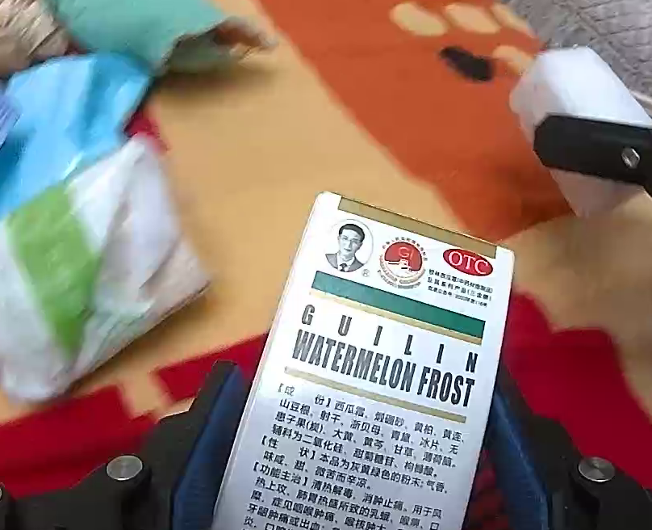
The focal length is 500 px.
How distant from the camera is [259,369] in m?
0.099

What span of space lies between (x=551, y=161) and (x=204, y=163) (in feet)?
0.441

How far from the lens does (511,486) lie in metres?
0.086

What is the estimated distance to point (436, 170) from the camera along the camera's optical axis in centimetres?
21.0

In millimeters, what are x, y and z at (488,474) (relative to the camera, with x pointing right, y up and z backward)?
(52, -69, -146)

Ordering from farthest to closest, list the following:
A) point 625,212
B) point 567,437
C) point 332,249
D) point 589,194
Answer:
1. point 625,212
2. point 589,194
3. point 332,249
4. point 567,437

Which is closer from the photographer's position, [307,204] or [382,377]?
[382,377]

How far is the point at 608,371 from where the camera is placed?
0.549 feet

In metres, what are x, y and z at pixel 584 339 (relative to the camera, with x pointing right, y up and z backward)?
(0.098, -0.029, -0.170)

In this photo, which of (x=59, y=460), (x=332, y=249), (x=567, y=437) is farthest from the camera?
(x=59, y=460)

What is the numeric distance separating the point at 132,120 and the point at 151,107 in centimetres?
1.2

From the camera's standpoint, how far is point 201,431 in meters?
0.090

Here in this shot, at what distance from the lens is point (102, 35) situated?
19.4 centimetres

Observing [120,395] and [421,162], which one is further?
[421,162]

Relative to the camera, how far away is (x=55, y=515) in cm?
7.0

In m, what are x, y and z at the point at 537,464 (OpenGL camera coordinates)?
(0.038, -0.037, -0.079)

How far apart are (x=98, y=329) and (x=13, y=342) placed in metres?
0.027

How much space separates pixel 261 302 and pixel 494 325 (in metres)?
0.088

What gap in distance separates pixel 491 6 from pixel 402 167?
7.33 inches

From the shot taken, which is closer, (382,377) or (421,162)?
(382,377)

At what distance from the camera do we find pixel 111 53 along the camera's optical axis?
0.645ft

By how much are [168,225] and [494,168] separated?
0.147 m

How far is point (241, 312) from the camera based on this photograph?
0.551ft
